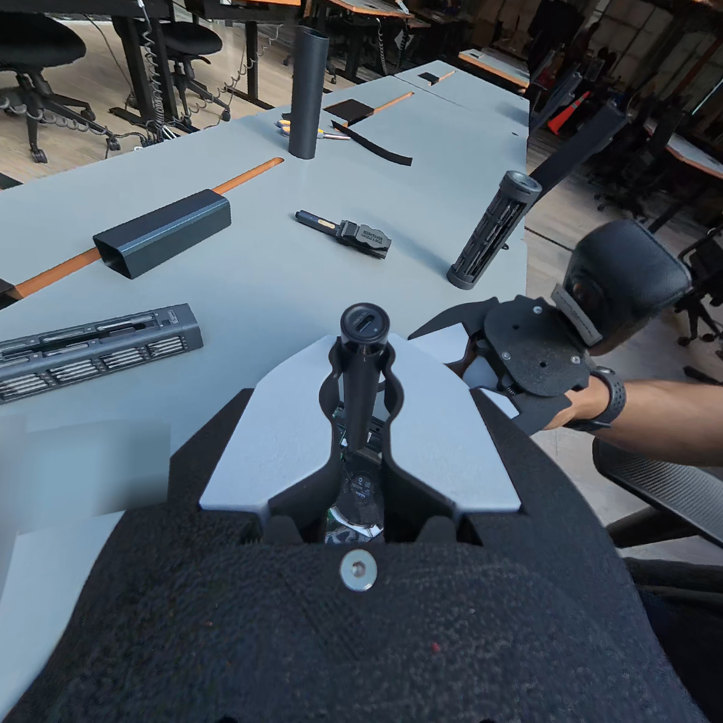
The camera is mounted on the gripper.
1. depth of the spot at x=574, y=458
138.9 cm
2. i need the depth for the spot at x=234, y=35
410.8 cm
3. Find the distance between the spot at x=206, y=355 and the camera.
34.1 cm
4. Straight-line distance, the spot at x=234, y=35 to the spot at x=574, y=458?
618.6 cm
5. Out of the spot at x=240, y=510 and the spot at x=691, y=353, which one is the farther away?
The spot at x=691, y=353
